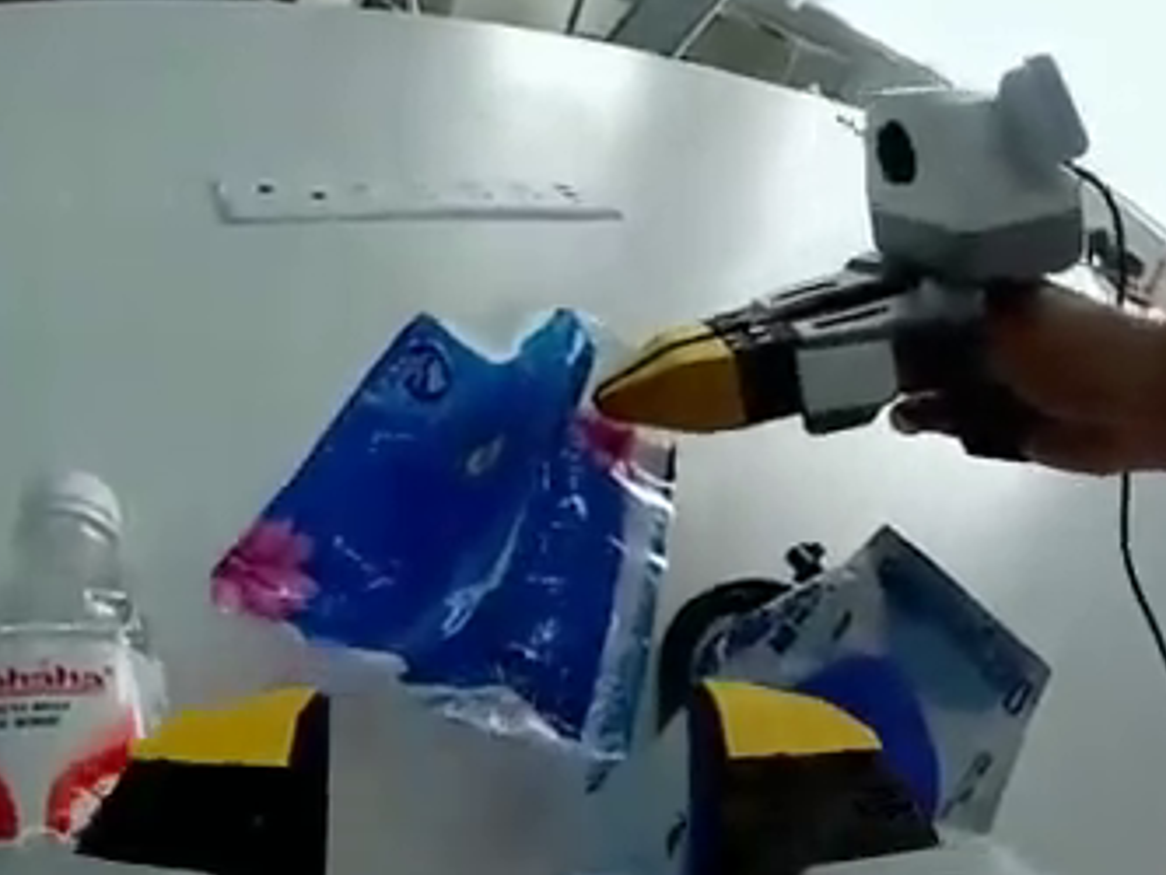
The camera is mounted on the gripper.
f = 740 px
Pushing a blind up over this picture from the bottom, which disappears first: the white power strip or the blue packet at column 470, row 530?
The blue packet.
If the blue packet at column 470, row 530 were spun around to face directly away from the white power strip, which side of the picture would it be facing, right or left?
Right.
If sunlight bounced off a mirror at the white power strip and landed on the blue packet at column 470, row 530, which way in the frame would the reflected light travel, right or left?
Right.
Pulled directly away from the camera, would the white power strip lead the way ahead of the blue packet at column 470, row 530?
Yes.
